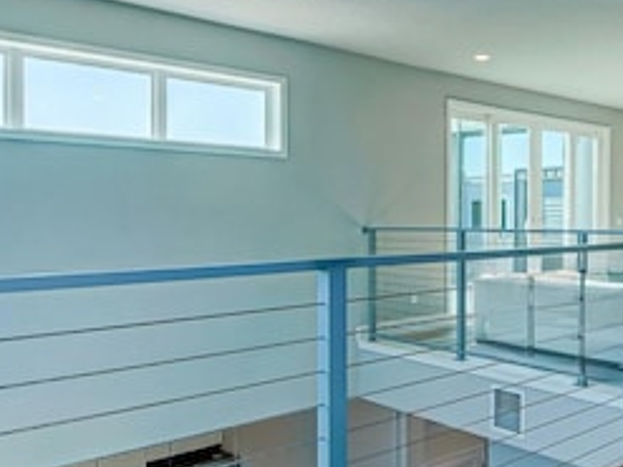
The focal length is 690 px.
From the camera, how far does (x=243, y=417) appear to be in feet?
17.2

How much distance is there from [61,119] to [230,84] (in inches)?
46.3

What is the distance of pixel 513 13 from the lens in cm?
441

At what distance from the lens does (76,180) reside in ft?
15.9

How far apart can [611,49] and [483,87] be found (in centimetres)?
166

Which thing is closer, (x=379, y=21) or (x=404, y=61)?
(x=379, y=21)

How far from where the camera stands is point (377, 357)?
18.1 ft

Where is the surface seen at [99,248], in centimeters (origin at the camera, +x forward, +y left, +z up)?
(488, 125, -9)

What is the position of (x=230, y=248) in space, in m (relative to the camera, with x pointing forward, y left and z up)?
(5.33, 0.51, -0.11)

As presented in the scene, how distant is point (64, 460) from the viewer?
4.81 m

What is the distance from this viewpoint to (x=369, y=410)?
6.25m

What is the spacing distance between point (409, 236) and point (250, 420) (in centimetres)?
199

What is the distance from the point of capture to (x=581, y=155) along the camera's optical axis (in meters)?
7.71

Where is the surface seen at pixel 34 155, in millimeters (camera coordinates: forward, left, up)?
(4729, 1567, 477)

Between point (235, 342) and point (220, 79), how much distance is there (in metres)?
1.92

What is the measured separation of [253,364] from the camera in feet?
17.5

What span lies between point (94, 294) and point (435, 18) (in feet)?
9.32

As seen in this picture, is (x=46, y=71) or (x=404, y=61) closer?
(x=46, y=71)

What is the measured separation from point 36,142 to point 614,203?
20.2ft

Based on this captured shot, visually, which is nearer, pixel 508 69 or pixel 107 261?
pixel 107 261

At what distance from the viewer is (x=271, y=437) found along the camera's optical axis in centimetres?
645
